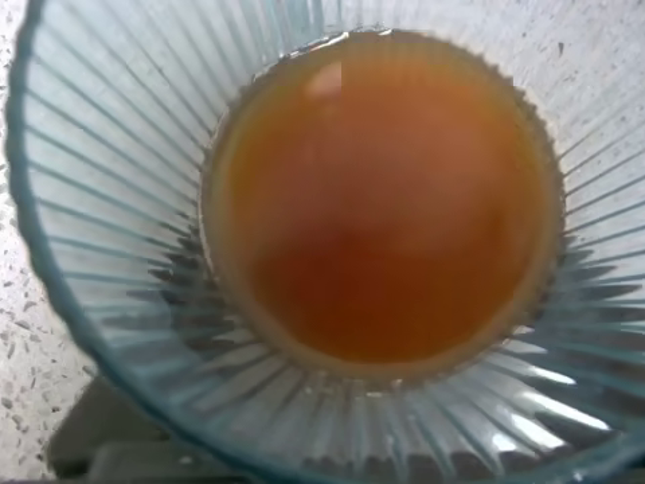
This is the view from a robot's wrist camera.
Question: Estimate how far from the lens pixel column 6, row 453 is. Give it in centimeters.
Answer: Along the camera's viewing axis, pixel column 6, row 453 is 14.2 centimeters out.

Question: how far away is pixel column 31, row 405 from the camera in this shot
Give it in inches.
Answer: Relative to the camera, pixel column 31, row 405 sits at a depth of 5.7 inches.

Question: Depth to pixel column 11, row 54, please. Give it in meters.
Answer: Pixel column 11, row 54 is at a depth of 0.176 meters.

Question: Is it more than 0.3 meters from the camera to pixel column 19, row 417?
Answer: No

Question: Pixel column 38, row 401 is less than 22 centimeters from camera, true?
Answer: Yes

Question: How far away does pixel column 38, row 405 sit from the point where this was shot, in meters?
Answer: The z-distance from the camera to pixel column 38, row 405 is 0.145 meters.

